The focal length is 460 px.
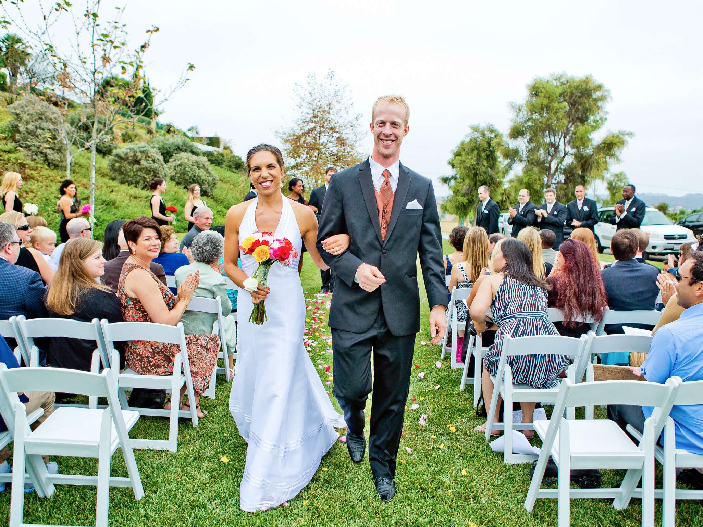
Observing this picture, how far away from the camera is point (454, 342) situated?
5197 mm

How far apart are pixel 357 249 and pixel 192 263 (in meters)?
2.56

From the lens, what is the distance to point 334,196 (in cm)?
277

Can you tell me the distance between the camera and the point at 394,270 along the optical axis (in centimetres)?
271

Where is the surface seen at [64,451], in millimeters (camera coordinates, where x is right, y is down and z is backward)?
(-1528, 1001, -2494)

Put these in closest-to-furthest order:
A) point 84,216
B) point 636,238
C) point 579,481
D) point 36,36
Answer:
point 579,481, point 636,238, point 36,36, point 84,216

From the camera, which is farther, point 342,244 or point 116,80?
point 116,80

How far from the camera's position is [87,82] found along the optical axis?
11634mm

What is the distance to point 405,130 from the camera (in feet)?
9.05

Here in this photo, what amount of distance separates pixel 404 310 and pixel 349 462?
1322 millimetres

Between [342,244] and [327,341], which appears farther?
[327,341]

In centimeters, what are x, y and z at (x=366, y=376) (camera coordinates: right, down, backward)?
(9, 70, -287)

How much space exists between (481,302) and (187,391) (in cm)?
250

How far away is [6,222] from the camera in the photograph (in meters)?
3.97

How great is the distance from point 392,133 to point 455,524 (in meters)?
2.31

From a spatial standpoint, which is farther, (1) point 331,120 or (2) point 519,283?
(1) point 331,120

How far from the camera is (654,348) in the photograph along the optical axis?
8.99ft

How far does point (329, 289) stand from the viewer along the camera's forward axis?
9077 millimetres

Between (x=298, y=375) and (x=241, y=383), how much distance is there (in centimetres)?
55

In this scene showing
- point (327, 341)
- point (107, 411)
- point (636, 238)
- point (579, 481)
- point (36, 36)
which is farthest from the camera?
point (36, 36)

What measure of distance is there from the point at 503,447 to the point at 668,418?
1.35 meters

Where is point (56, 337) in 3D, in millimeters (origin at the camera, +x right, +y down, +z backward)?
(-2255, 562, -3568)

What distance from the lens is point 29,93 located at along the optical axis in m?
16.3
